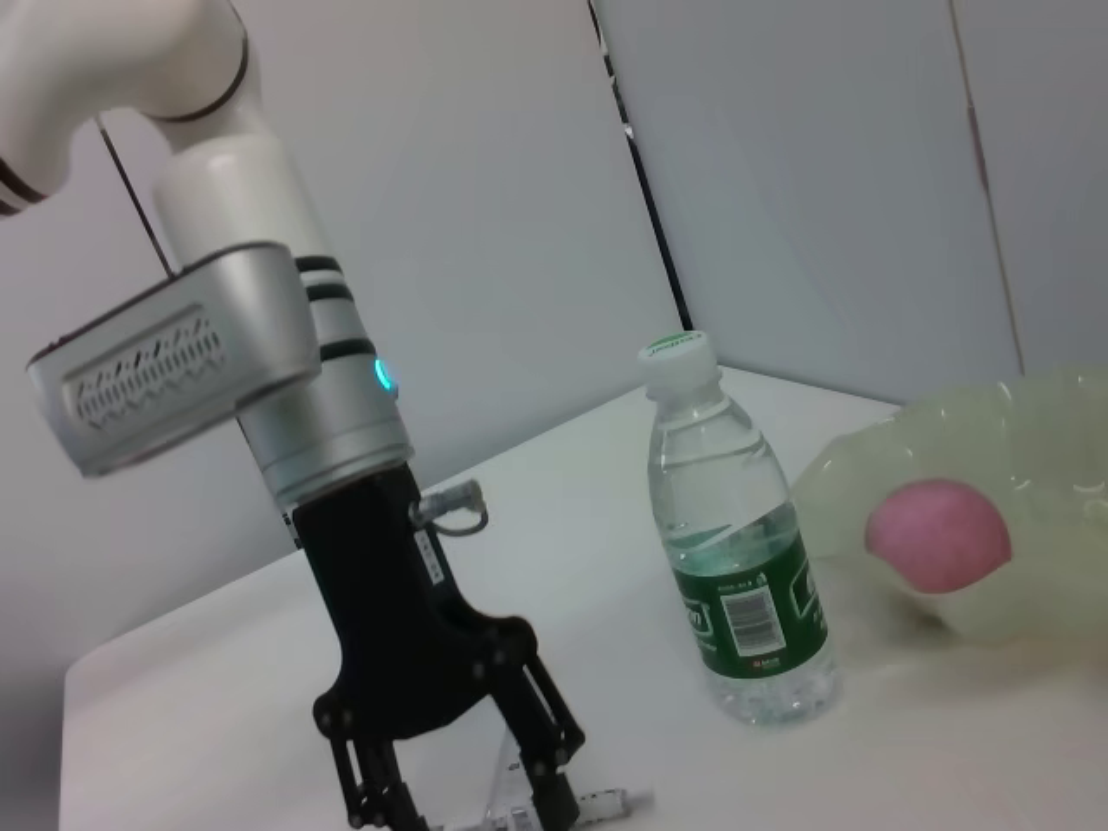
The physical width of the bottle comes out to 5.8cm.
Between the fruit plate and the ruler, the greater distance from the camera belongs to the fruit plate.
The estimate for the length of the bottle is 18.2cm.
